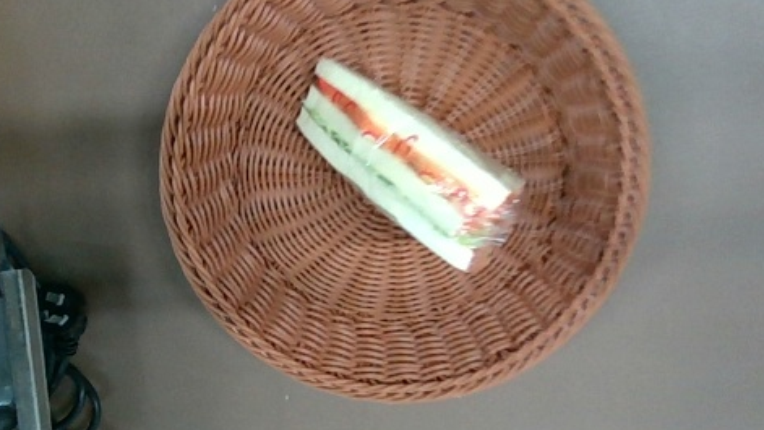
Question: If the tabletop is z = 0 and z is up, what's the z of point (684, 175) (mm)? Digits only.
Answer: 0

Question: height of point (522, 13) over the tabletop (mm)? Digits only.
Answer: 39

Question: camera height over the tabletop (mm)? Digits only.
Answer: 427

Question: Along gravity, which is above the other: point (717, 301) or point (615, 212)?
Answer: point (615, 212)

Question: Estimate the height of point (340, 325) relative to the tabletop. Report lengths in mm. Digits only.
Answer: 17

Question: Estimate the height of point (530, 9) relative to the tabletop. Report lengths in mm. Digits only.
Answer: 44

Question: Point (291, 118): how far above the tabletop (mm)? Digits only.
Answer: 16

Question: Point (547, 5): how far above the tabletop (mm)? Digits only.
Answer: 53

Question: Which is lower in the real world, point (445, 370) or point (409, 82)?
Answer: point (409, 82)

